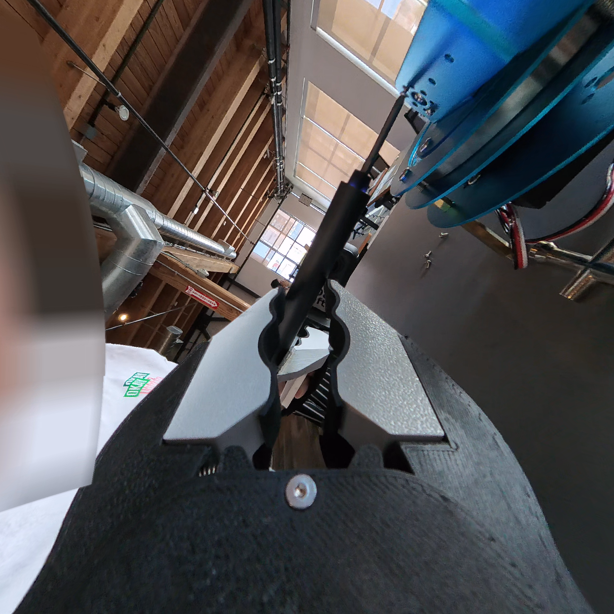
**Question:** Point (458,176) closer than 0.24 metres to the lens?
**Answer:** yes

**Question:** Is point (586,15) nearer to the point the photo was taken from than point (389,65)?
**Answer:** yes

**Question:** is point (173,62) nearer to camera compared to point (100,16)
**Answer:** no

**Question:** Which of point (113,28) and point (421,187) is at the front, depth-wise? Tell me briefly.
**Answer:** Measured from the camera, the closer of point (113,28) and point (421,187) is point (421,187).

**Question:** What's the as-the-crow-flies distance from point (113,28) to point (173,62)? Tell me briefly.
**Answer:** The distance of point (113,28) from point (173,62) is about 1.18 metres.

